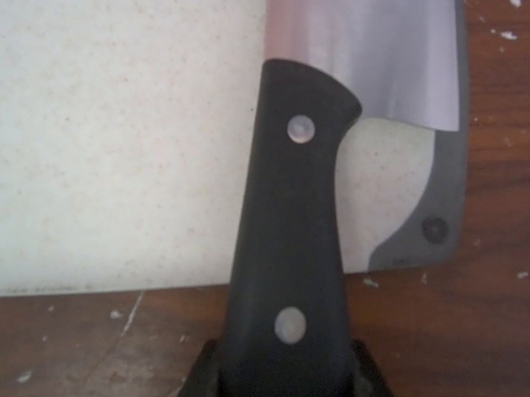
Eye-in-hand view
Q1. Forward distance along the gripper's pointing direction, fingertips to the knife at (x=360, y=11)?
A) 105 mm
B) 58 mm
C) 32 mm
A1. B) 58 mm

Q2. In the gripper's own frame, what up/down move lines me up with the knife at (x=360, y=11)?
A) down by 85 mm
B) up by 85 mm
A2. B) up by 85 mm

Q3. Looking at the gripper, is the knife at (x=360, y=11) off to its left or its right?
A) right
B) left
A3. A) right

